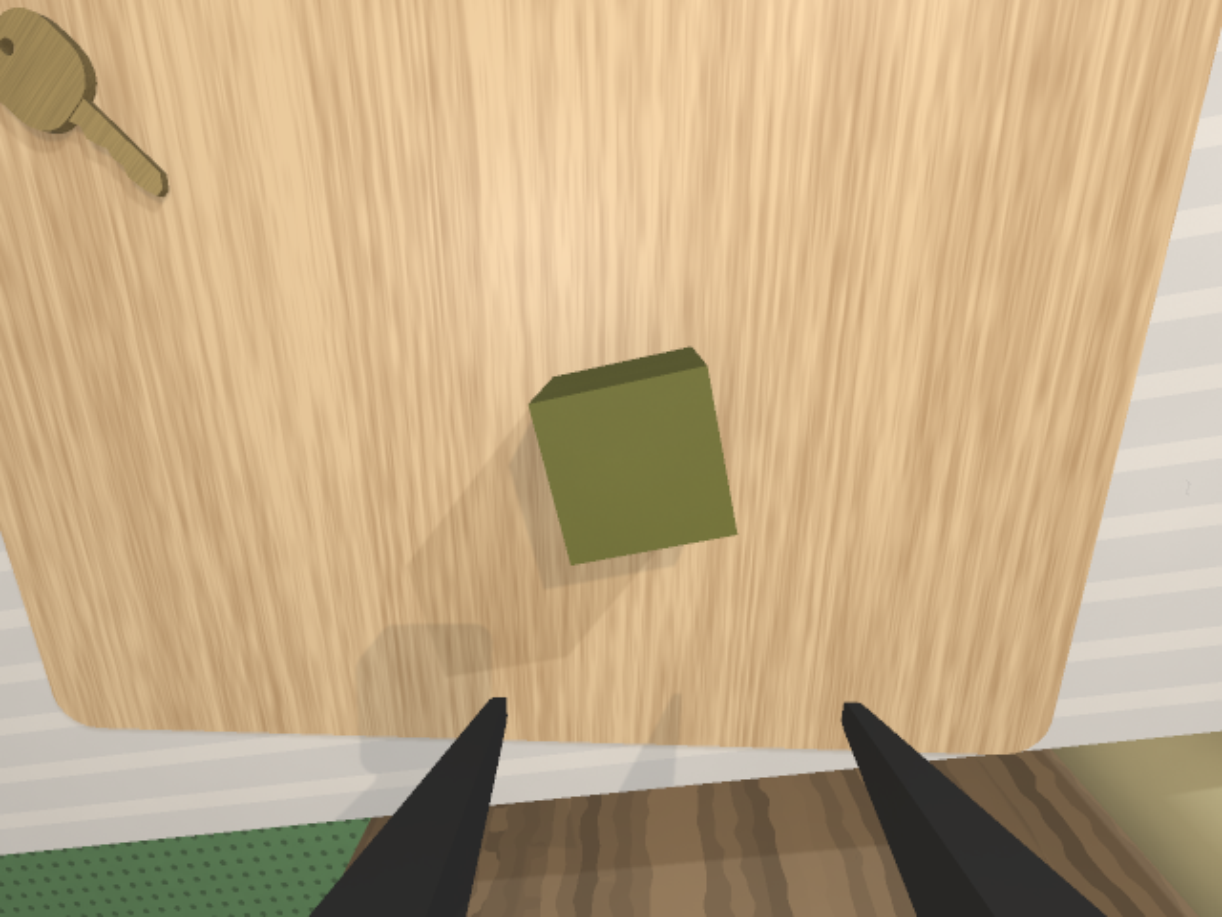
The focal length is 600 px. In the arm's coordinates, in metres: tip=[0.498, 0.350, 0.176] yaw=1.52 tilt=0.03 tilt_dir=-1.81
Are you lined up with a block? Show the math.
Block: at (634, 457)
Where the gripper would land: (659, 526)
Error right in the picture ≈ -0.008 m
Error up in the picture ≈ 0.035 m
Picture right, in the arm's axes = (cos(yaw), sin(yaw)) = (cos(1.52), sin(1.52)) = (0.051, 0.999)
Picture up, in the arm's axes = (-sin(yaw), cos(yaw)) = (-0.999, 0.051)
Move = error right * picture right + error up * picture up = -0.008 * (0.051, 0.999) + 0.035 * (-0.999, 0.051) = (-0.035, -0.006) m
New position = tip + move = (0.498, 0.350) + (-0.035, -0.006) = (0.463, 0.344) m
Distance to move = sqrt((-0.035)^2 + (-0.006)^2) = 0.036 m
Lined up (within 0.02 m)? 0.036 >= 0.02, so no
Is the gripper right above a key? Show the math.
Key: at (63, 92)
Where the gripper would land: (659, 526)
Error right in the picture ≈ -0.160 m
Error up in the picture ≈ 0.122 m
Picture right, in the arm's axes = (cos(yaw), sin(yaw)) = (cos(1.52), sin(1.52)) = (0.051, 0.999)
Picture up, in the arm's axes = (-sin(yaw), cos(yaw)) = (-0.999, 0.051)
Move = error right * picture right + error up * picture up = -0.160 * (0.051, 0.999) + 0.122 * (-0.999, 0.051) = (-0.130, -0.154) m
New position = tip + move = (0.498, 0.350) + (-0.130, -0.154) = (0.368, 0.196) m
Distance to move = sqrt((-0.130)^2 + (-0.154)^2) = 0.202 m
Lined up (within 0.02 m)? 0.202 >= 0.02, so no
